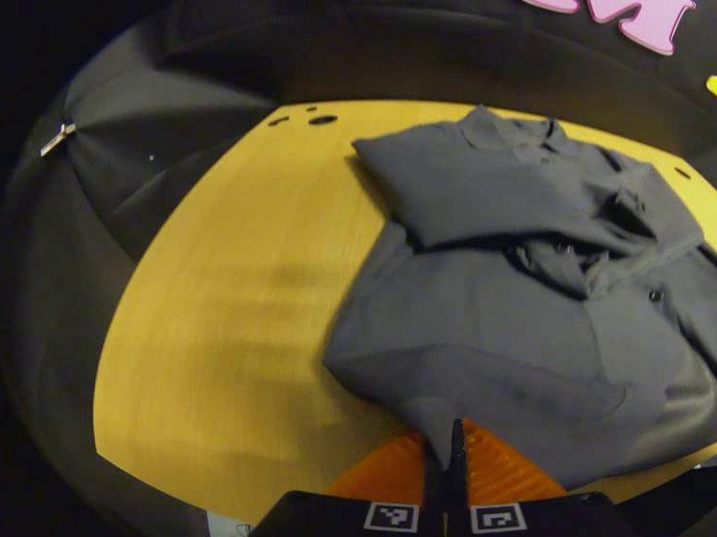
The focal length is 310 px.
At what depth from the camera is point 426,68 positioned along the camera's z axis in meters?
0.472

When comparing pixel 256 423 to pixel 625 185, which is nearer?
pixel 256 423

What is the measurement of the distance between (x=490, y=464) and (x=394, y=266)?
19.3 cm

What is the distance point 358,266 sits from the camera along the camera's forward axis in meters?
0.266

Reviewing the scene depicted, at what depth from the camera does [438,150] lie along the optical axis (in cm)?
35.4

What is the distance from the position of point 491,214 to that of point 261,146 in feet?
1.376

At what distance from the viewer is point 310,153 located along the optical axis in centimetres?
43.7

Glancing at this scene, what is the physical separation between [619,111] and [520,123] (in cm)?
28.7

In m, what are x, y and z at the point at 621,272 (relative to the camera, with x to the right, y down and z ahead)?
(0.237, -0.001, 0.204)

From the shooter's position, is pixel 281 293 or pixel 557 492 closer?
pixel 557 492

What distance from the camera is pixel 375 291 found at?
0.241 m

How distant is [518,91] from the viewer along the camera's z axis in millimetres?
472

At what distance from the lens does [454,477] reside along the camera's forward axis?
7.8cm

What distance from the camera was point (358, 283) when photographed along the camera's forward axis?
0.243 metres

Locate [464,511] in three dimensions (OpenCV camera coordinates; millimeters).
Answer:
(23, 78, 57)

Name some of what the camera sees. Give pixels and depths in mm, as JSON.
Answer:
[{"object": "table", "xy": [238, 321], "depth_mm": 245}, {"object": "garment", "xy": [505, 321], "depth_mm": 204}]

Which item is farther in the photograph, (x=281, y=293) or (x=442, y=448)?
(x=281, y=293)

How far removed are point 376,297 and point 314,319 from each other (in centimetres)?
5.2
